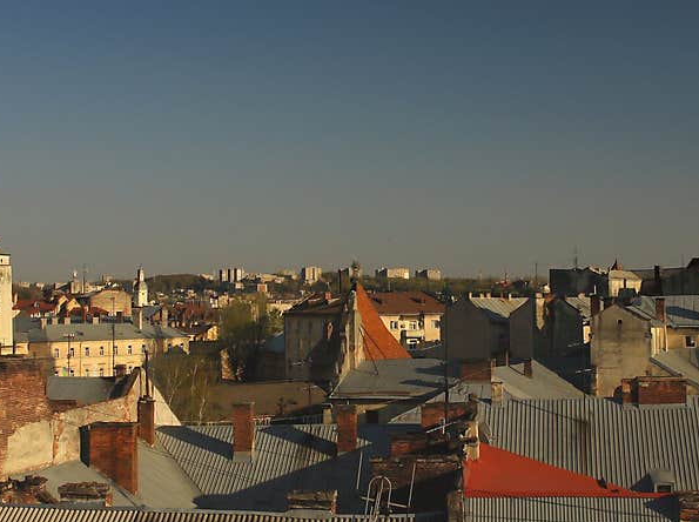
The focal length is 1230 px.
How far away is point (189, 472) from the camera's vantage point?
28.1m

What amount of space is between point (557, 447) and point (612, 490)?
346 centimetres

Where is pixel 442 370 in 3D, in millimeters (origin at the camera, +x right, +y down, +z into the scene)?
(4084, 4831, 54053)

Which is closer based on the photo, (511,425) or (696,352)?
(511,425)

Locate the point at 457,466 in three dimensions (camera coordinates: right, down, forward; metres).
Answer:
(1.95, 3.70, 22.24)

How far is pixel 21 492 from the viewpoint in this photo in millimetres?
19444

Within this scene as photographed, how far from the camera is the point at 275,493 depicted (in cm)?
2684

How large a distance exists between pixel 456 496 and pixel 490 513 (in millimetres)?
1548

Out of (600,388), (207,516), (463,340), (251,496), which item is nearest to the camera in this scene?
(207,516)

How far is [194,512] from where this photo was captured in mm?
17111

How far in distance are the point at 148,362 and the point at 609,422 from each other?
51.6 meters

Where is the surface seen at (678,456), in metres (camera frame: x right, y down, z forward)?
(7.30, 4.34, 27.23)

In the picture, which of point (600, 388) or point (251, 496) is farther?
point (600, 388)

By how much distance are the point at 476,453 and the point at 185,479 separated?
6978 mm

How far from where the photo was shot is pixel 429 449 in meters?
24.1

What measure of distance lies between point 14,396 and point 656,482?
44.0ft

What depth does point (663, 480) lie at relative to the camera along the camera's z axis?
26.3 m

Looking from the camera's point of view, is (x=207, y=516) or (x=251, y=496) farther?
(x=251, y=496)

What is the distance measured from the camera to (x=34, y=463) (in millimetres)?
24077

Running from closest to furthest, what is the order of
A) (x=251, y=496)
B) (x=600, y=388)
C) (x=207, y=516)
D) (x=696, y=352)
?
1. (x=207, y=516)
2. (x=251, y=496)
3. (x=600, y=388)
4. (x=696, y=352)

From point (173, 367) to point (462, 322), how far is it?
18.7 m

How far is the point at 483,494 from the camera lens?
20082 mm

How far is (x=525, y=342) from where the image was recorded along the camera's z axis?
214ft
